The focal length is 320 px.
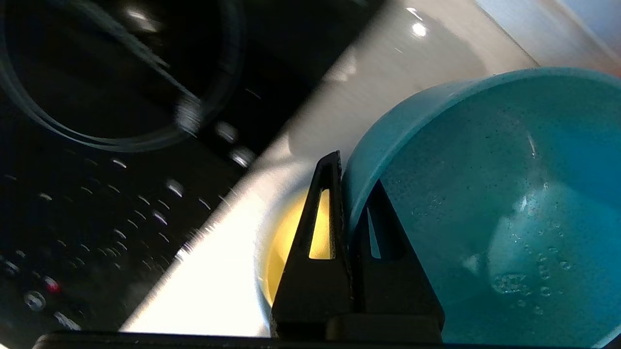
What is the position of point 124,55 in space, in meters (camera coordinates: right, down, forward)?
(-0.149, -0.099, 0.251)

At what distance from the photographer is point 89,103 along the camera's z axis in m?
0.25

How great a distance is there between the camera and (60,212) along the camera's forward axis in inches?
9.99

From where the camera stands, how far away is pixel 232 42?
264 mm

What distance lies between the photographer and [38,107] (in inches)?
9.64

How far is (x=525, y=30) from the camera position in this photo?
28.8cm

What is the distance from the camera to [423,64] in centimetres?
29.1

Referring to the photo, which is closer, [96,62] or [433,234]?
[433,234]

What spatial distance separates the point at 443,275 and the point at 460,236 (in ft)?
0.07

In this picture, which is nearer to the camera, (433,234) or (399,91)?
(433,234)

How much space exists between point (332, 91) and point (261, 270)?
172 millimetres

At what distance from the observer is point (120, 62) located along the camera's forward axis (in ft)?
0.82

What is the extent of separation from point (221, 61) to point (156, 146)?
9.0 centimetres

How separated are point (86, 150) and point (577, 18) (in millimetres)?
425

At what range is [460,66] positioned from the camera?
29.6 cm

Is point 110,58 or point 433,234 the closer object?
point 433,234

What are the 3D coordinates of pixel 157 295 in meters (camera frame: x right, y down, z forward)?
(-0.134, 0.102, 0.274)

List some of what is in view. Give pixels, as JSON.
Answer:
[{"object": "bowl", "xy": [484, 194]}]
